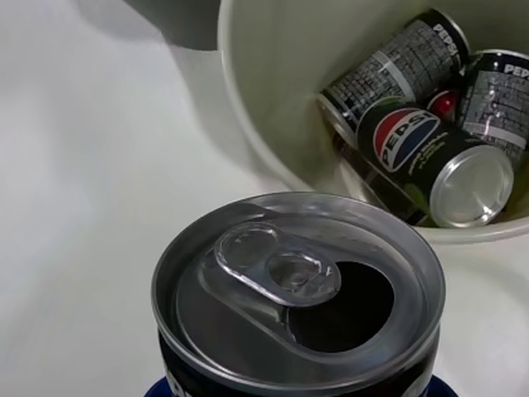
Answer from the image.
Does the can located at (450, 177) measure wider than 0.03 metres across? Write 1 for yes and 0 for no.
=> 1
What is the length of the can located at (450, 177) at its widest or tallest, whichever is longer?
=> Around 0.096 metres.
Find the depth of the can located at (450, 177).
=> Around 0.250 metres.
